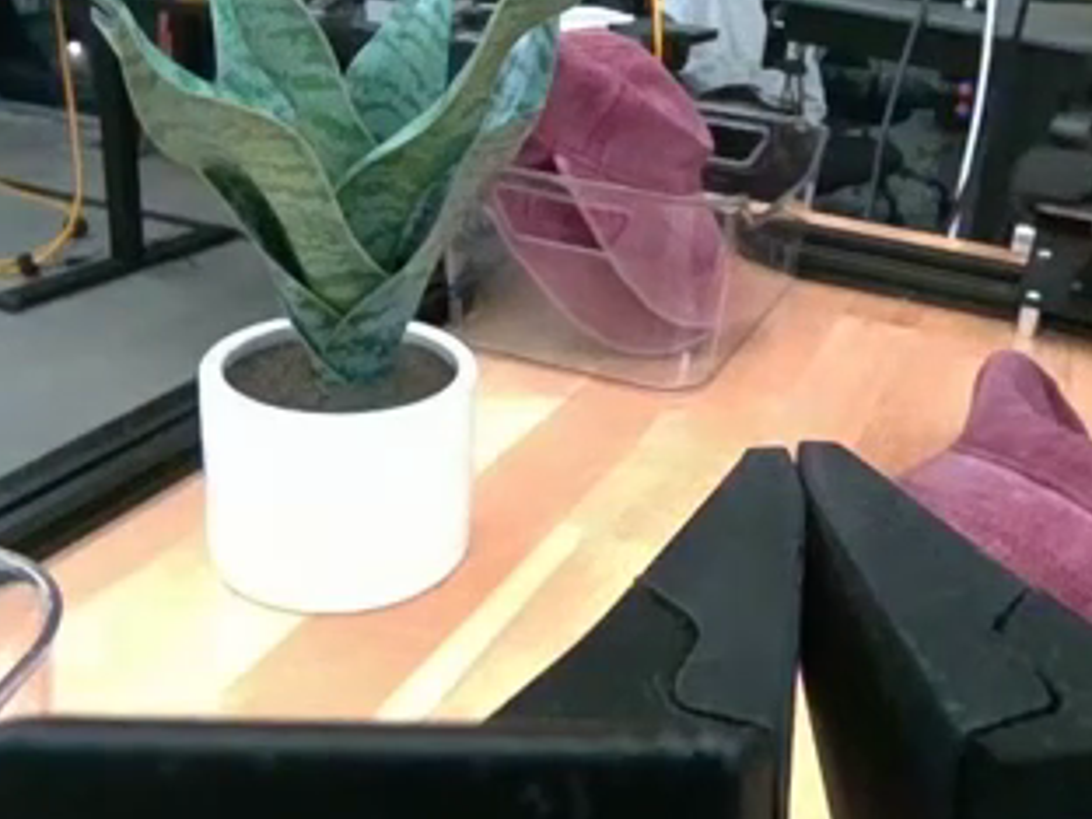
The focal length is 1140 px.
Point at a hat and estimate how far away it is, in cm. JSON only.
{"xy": [600, 208], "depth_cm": 54.8}
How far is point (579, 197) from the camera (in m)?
0.544
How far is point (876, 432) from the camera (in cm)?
56.7
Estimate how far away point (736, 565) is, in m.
0.078
